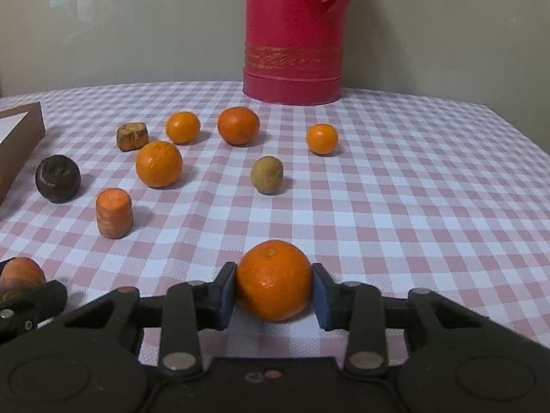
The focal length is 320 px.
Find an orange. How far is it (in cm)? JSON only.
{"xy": [274, 280], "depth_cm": 12.1}
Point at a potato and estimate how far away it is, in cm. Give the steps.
Location: (267, 175)
Edge pixels: (266, 155), (266, 195)
Size in pixels = 195 - 155 = 40 px
Real size ≈ 3.0 cm
Distance = focal length · real size / size in pixels = 320 · 3.0 / 40 = 24.0 cm
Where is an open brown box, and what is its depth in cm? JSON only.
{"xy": [5, 170], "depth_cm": 22.5}
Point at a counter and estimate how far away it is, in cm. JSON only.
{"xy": [431, 204], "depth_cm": 23.9}
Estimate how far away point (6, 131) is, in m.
0.312
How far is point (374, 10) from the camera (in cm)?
46.6
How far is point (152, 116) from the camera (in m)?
0.383
